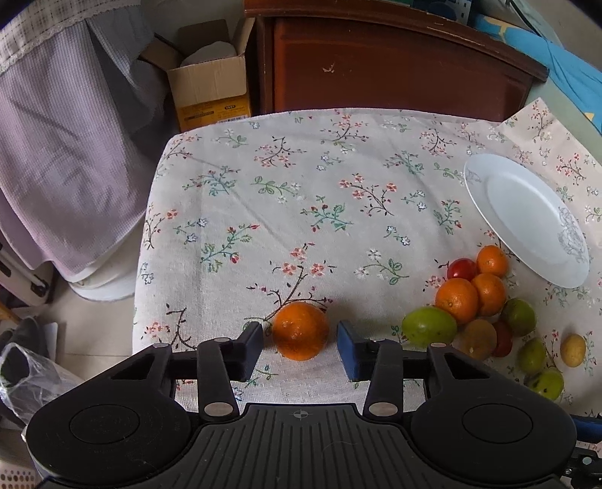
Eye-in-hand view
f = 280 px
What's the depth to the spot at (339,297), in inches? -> 7.5 in.
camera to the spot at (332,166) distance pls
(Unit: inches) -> 10.8 in.
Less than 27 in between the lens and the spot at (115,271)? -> Yes.
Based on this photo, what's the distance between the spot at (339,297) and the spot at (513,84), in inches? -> 18.4 in.
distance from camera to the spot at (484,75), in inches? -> 11.3 in.
